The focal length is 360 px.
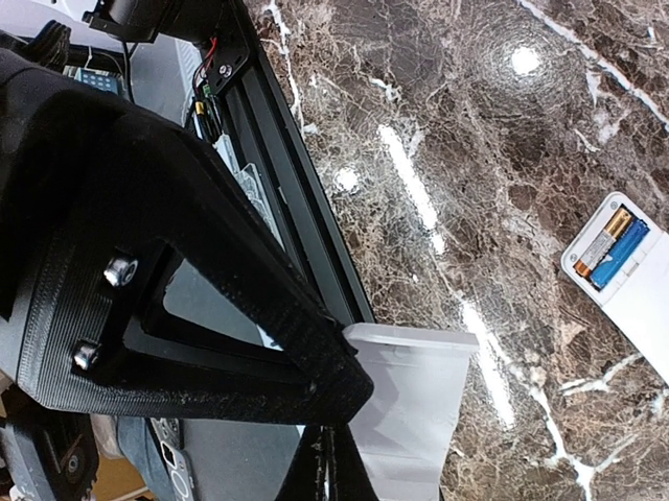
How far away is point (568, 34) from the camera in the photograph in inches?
6.00

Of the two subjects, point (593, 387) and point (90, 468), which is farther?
point (593, 387)

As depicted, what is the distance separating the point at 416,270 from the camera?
233mm

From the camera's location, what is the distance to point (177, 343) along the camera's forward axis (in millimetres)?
90

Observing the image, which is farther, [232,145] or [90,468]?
[232,145]

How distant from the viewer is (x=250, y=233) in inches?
2.64

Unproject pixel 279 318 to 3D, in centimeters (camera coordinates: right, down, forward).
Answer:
(-0.9, 1.3, 7.0)

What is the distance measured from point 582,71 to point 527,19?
0.160 feet

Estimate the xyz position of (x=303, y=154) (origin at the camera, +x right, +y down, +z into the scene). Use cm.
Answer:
(-1.7, -7.9, 28.8)

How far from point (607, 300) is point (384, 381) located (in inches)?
5.69

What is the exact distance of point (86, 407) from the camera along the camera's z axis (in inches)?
2.40

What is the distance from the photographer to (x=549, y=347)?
0.590 feet

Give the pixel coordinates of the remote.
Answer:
(639, 282)

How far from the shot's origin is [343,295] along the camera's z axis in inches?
10.74

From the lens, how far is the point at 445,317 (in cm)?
22.2

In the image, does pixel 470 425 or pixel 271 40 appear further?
pixel 271 40

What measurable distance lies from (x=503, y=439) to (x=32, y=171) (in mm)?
266

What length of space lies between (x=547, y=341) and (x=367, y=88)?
0.692 feet
